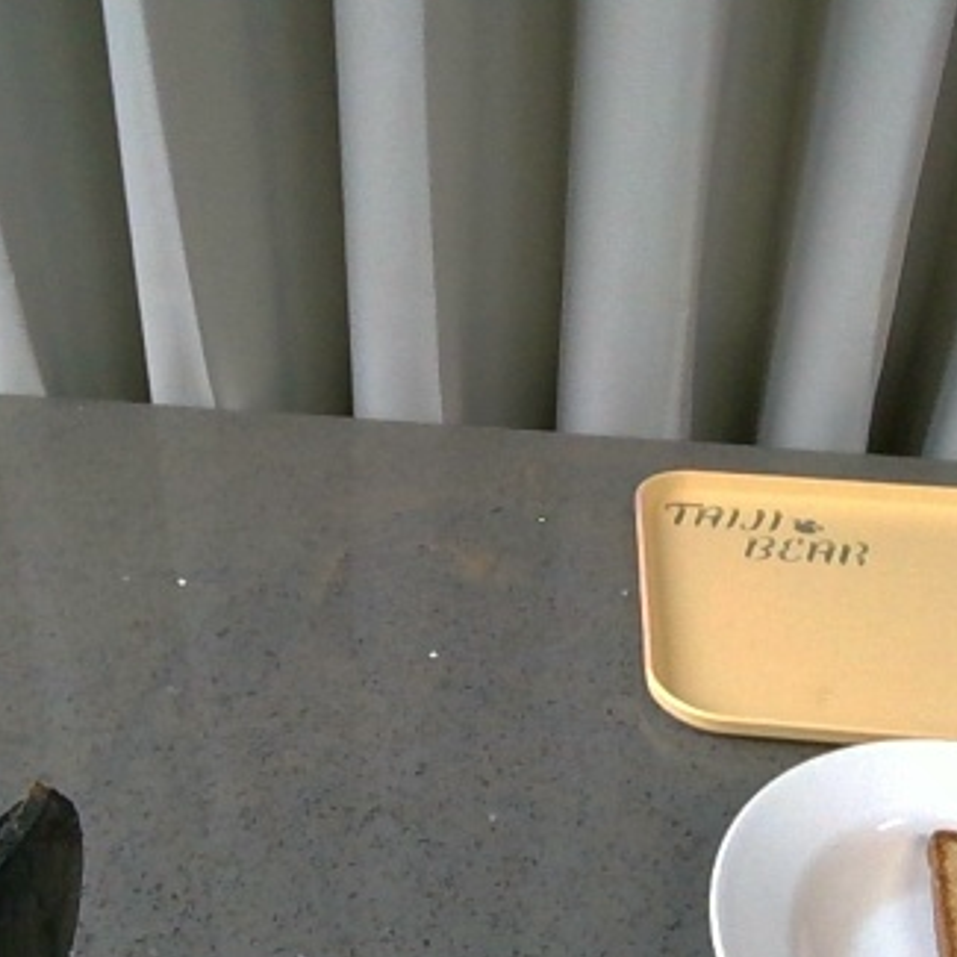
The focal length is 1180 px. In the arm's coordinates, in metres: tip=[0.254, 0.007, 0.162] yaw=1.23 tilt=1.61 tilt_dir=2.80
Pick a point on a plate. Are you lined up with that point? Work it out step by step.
Plate: at (823, 926)
Where the gripper would land if it went straight down: below the picture
Error right in the picture ≈ 0.128 m
Error up in the picture ≈ 0.212 m
Picture right, in the arm's axes = (cos(yaw), sin(yaw)) = (cos(1.23), sin(1.23)) = (0.334, 0.942)
Picture up, in the arm's axes = (-sin(yaw), cos(yaw)) = (-0.942, 0.334)
Move = error right × picture right + error up × picture up = 0.128 × (0.334, 0.942) + 0.212 × (-0.942, 0.334) = (-0.157, 0.191) m
Target = tip + move = (0.254, 0.007) + (-0.157, 0.191) = (0.097, 0.198) m
Distance to move = √((-0.157)² + 0.191²) = 0.247 m
Lined up (within 0.02 m)? 0.247 ≥ 0.02, so no
